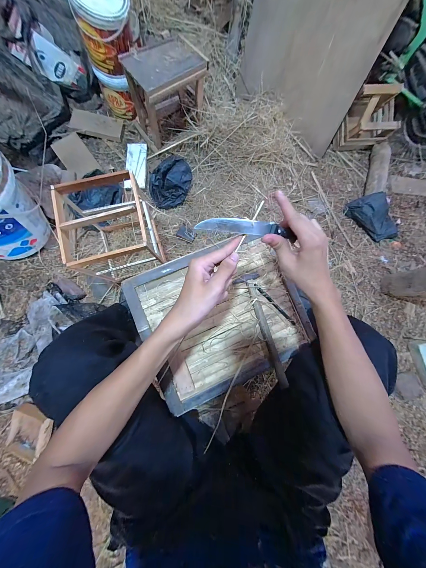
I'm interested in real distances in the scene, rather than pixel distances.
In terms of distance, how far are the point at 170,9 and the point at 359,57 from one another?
0.913m

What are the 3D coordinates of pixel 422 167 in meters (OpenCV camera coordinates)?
(1.077, -0.597, 1.031)

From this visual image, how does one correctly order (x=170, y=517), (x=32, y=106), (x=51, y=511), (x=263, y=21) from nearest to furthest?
1. (x=51, y=511)
2. (x=170, y=517)
3. (x=263, y=21)
4. (x=32, y=106)

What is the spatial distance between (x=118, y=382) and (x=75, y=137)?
1128 millimetres

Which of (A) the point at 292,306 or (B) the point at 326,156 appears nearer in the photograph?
(A) the point at 292,306

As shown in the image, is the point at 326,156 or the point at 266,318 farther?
the point at 326,156

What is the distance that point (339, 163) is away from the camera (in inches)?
39.86

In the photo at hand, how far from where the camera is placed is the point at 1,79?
2.608 ft

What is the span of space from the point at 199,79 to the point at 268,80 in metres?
0.329

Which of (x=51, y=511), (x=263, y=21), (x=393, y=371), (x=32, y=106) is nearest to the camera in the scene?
(x=51, y=511)

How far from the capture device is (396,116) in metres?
1.014

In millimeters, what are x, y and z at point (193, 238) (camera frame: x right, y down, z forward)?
(-87, -205, 911)

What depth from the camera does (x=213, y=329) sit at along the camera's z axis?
495 mm

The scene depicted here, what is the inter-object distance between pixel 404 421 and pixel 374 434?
0.795 metres

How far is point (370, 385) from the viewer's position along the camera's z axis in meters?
0.291

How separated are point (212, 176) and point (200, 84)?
0.320 m

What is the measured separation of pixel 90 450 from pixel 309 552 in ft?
1.383

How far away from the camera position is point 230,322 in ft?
1.653

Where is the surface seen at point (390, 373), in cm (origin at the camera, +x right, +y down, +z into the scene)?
(30.5, 15.4, 34.5)

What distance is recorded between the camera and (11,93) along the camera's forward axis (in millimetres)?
820

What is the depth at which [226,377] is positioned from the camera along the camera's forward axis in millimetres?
475

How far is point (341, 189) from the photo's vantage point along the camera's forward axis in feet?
3.267

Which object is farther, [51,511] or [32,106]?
[32,106]
